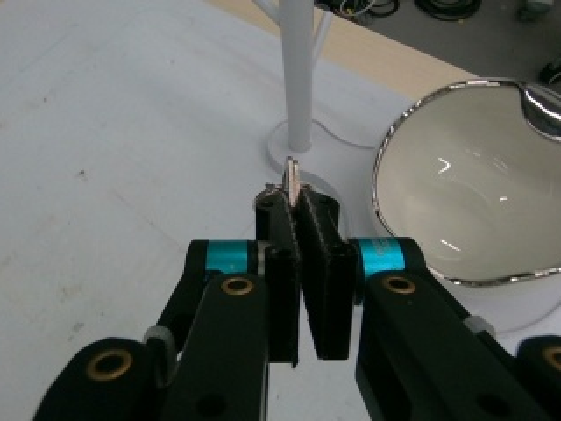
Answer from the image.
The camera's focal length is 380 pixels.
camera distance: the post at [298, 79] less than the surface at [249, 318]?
No.
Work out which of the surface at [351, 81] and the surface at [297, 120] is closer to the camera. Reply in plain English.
In this photo, of the surface at [351, 81] and the surface at [297, 120], the one closer to the camera is the surface at [297, 120].
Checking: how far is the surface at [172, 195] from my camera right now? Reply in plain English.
Seen from the camera, the surface at [172, 195] lies at a depth of 13.3 inches.
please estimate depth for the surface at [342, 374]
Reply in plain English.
The camera sees the surface at [342, 374] at a depth of 10.8 inches.
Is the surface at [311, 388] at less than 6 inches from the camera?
No.
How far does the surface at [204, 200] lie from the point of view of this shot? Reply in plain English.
The camera's distance to the surface at [204, 200] comes out to 13.2 inches.
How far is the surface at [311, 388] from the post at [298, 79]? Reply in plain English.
Measured point to point, the surface at [311, 388] and the post at [298, 79] are 8.4 inches apart.
